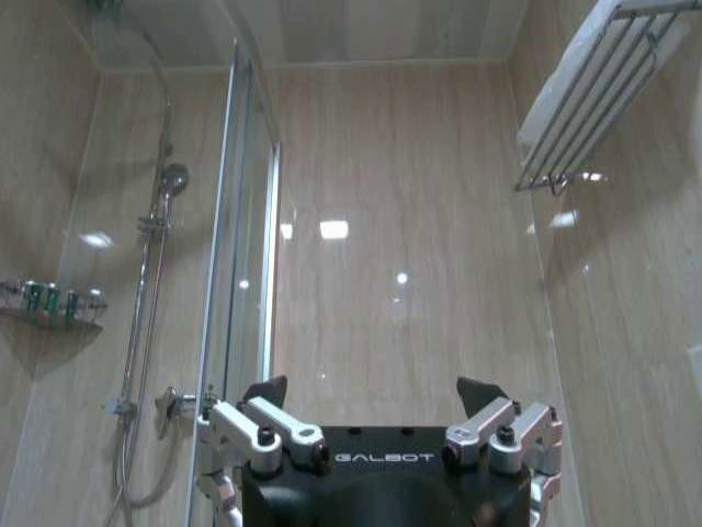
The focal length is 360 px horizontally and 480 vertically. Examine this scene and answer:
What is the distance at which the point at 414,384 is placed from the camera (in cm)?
133.8

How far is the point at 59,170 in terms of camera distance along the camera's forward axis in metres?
1.463

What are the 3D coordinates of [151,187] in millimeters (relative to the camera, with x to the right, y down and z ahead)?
(-880, -274, 1552)

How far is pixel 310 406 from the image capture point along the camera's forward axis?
131.5cm

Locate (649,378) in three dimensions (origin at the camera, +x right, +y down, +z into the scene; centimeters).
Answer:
(77.7, 21.0, 92.3)

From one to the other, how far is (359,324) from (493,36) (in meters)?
1.187

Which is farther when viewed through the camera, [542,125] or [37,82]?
[37,82]

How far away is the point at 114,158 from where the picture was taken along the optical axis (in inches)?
62.66

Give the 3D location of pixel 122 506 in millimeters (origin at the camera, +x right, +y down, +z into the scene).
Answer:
(-793, 607, 1217)

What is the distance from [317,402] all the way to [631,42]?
47.21 inches

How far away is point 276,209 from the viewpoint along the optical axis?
1498 millimetres

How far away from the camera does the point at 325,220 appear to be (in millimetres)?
1511

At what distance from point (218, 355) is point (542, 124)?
103.5 centimetres

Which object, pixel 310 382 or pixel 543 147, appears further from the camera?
pixel 310 382

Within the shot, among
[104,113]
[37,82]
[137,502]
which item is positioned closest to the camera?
[137,502]

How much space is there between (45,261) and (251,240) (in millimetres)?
871

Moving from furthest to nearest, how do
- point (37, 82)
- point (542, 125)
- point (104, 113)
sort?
1. point (104, 113)
2. point (37, 82)
3. point (542, 125)

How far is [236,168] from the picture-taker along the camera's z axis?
3.584 ft

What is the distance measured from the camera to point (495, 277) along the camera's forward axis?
1447 millimetres

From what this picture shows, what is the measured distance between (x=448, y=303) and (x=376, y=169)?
1.761 ft

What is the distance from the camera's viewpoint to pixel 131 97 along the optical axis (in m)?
1.685

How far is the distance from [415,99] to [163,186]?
116.6 cm

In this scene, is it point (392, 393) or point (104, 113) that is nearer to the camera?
point (392, 393)
